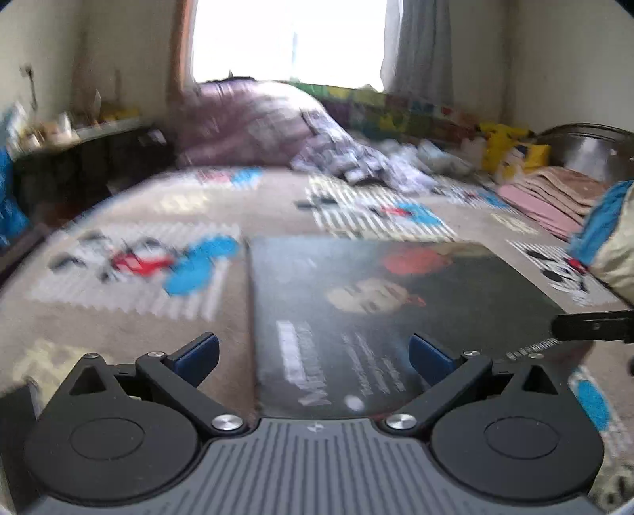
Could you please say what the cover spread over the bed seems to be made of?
It seems to be made of fabric.
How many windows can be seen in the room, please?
One window.
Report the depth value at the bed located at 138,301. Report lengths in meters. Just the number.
0.339
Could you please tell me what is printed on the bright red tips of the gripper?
The gripper tips are dark blue, not red.
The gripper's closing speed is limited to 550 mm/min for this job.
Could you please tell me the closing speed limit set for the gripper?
The gripper's closing speed is limited to 550 mm/min.
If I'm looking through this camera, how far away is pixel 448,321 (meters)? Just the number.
0.187
